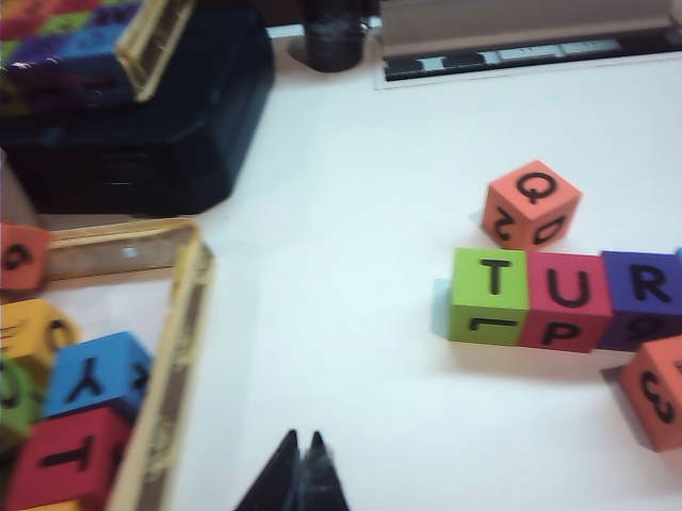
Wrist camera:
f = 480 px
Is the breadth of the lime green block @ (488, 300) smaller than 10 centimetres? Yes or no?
yes

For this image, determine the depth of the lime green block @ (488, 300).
Close to 32.3 centimetres.

